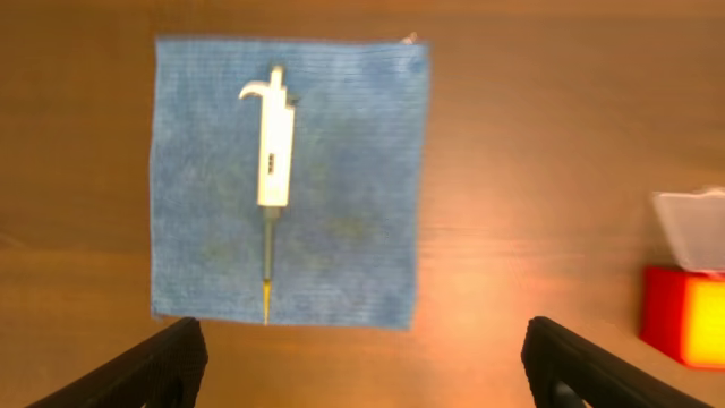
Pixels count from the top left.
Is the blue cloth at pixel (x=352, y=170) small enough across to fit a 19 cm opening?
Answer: No.
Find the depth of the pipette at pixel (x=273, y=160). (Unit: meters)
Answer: 0.375 m.
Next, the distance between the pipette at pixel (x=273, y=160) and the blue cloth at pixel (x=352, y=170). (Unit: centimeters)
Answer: 8.4 cm.
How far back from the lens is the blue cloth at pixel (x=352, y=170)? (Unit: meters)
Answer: 0.395 m.
